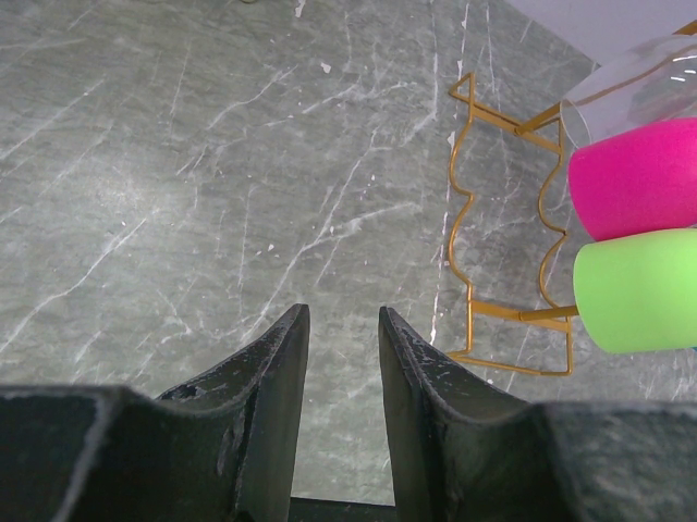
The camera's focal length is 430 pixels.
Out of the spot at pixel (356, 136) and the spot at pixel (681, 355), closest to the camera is the spot at pixel (356, 136).
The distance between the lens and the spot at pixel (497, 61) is 0.606 m.
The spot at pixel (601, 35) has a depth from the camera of 0.675 m.
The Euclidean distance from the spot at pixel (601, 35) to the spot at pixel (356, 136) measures 0.502 m.
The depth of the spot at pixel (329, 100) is 0.465 m.
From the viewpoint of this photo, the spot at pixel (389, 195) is 0.473 m away.
